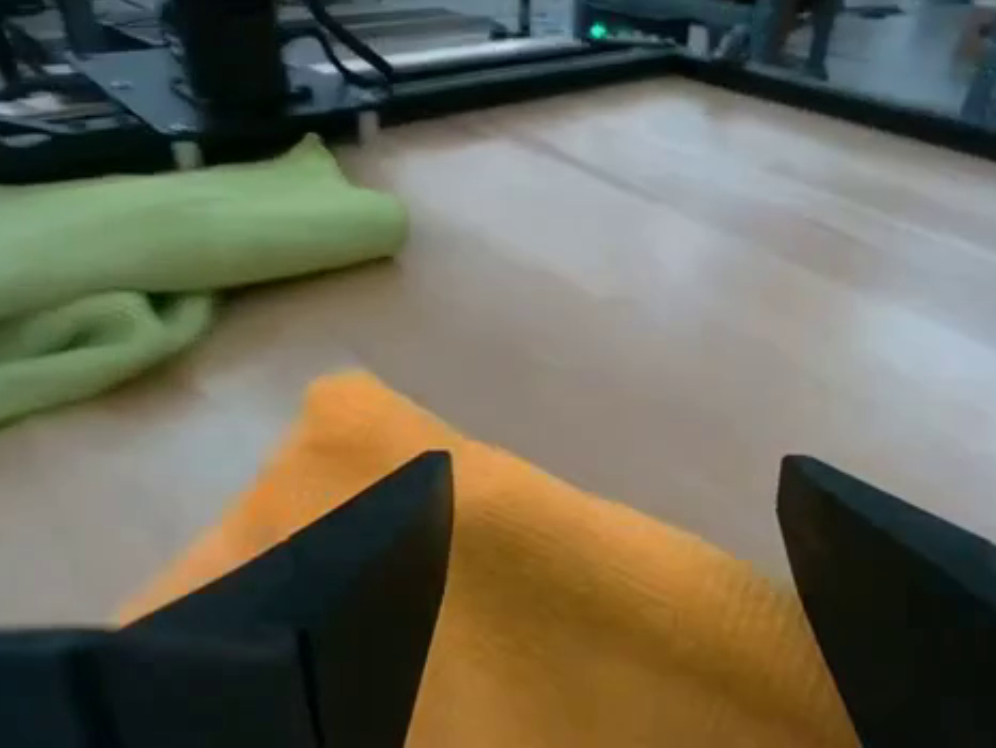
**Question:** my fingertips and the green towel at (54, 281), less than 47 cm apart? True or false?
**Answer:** true

